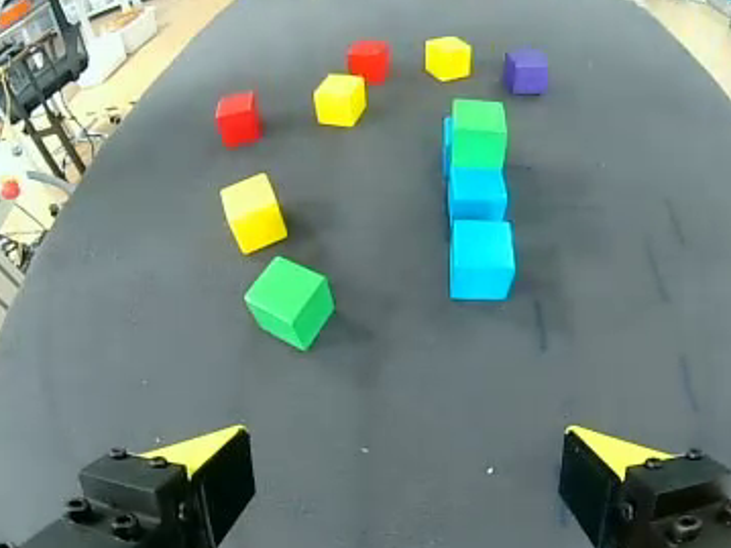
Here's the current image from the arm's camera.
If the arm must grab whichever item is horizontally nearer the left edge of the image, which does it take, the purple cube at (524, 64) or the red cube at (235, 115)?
The red cube
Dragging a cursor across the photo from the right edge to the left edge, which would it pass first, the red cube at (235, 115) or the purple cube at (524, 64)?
The purple cube
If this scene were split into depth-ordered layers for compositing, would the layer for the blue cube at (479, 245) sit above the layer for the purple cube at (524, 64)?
Yes
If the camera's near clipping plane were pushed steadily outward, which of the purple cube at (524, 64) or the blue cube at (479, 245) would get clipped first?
The blue cube
